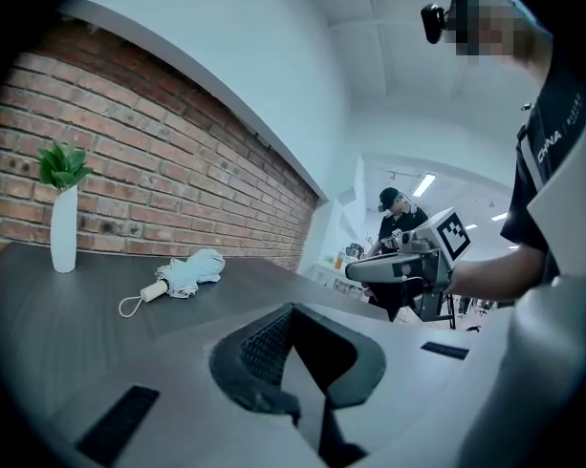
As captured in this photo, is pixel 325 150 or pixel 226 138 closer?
pixel 226 138

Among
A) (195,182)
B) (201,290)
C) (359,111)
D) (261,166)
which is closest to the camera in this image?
(201,290)

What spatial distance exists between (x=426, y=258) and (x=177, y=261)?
0.520m

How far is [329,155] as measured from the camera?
1.272m

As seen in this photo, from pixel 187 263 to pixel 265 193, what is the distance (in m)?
0.628

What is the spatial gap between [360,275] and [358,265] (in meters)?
0.016

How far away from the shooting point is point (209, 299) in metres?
0.345

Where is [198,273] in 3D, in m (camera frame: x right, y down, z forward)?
(-0.281, 0.117, 0.377)

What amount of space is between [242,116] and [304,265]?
55.19 inches

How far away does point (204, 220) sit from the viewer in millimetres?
585

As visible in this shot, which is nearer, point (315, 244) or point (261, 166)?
point (261, 166)

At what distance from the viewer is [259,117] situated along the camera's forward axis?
52.1 cm

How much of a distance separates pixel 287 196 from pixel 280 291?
2.467 ft

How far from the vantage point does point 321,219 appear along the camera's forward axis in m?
1.554

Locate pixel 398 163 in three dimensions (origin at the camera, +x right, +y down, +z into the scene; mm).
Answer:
(1264, -852, 1417)

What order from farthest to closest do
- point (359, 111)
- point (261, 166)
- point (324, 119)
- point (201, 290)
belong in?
point (359, 111) > point (324, 119) > point (261, 166) > point (201, 290)

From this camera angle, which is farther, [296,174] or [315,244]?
[315,244]

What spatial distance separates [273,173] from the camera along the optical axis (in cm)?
89.3

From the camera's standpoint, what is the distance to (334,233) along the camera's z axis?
1.721 meters

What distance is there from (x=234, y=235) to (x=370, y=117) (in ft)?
7.071

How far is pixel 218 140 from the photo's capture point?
534 millimetres

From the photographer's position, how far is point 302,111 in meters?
0.760

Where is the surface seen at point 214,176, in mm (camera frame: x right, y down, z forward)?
(-348, -257, 574)
